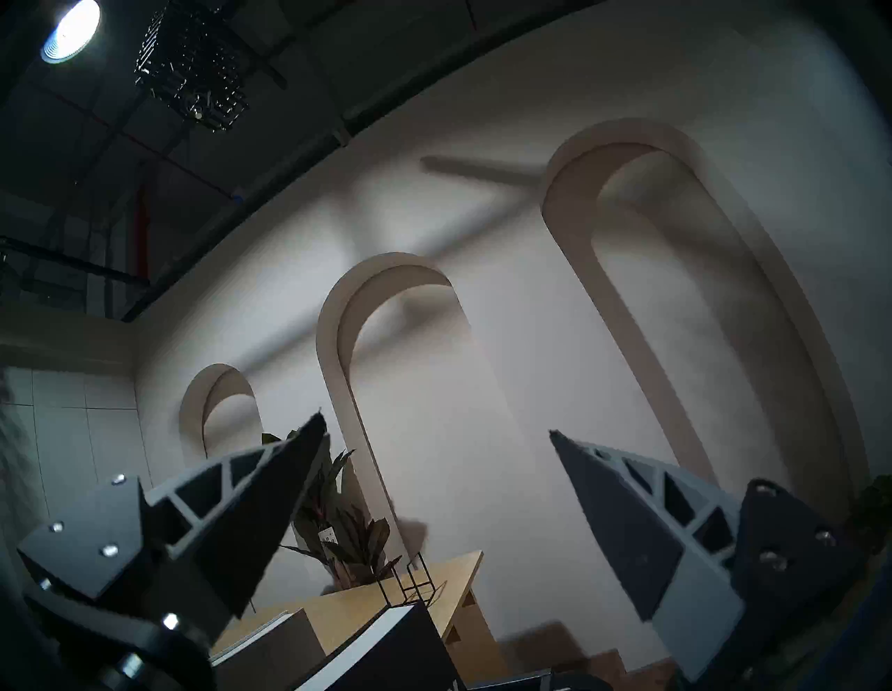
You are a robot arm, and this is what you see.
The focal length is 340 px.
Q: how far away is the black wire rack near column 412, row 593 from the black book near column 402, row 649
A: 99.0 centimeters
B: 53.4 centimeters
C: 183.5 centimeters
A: A
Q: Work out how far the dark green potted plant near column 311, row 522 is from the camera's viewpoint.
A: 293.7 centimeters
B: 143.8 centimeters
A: B
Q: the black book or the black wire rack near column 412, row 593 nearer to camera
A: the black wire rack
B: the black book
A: B
